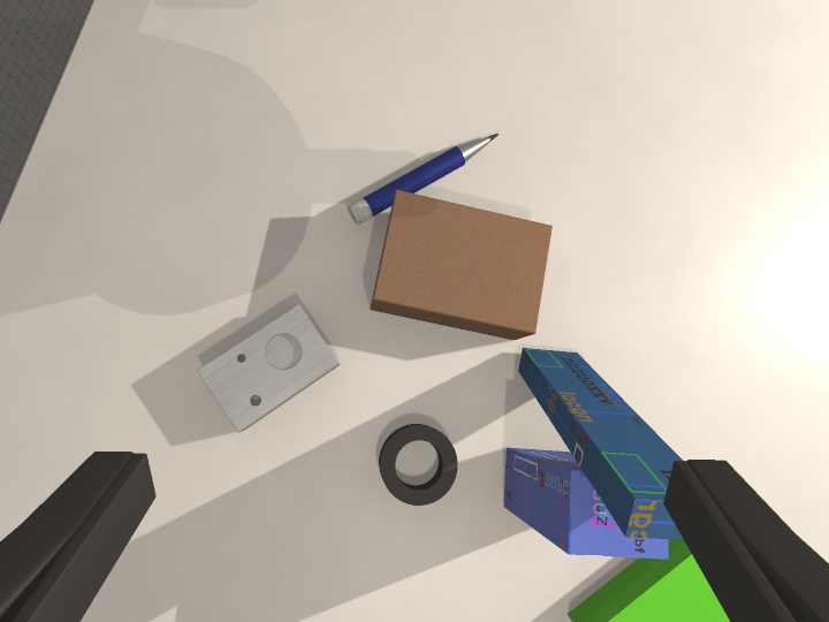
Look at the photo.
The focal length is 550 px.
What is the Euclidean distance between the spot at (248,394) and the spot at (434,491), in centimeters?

Around 13.7 cm.

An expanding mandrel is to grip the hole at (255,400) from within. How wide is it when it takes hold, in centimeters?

Around 0.7 cm.

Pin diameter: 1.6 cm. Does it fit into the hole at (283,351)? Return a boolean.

True

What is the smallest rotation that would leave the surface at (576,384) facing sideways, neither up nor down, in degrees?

Around 25 degrees.

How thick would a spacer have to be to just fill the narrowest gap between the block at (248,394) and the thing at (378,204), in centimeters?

Around 7.2 cm.

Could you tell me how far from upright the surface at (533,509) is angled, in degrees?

Around 0 degrees.

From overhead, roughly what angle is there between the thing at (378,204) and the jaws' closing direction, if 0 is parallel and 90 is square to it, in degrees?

Around 33 degrees.

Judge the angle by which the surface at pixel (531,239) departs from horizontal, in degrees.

Around 0 degrees.

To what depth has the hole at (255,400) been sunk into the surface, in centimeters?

Around 1.0 cm.

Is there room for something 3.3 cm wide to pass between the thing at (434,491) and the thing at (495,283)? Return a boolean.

True

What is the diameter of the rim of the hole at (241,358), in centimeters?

Around 0.6 cm.

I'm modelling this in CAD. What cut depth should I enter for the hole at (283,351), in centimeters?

Around 0.3 cm.

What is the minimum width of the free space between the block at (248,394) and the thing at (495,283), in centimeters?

Around 3.9 cm.

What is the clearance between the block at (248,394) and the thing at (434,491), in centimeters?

Around 6.0 cm.

